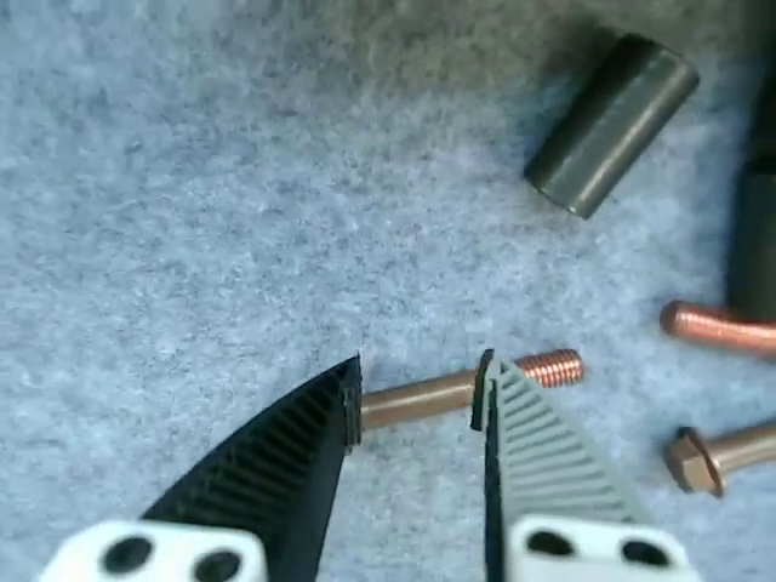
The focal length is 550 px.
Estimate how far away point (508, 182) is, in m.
0.122
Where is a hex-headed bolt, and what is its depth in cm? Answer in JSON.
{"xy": [715, 455], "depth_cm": 14.7}
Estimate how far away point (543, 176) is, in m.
0.113
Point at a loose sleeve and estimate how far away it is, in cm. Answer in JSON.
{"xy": [612, 124], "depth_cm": 10.7}
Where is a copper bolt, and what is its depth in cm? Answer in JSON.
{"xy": [418, 397], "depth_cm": 14.5}
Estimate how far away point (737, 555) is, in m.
0.184
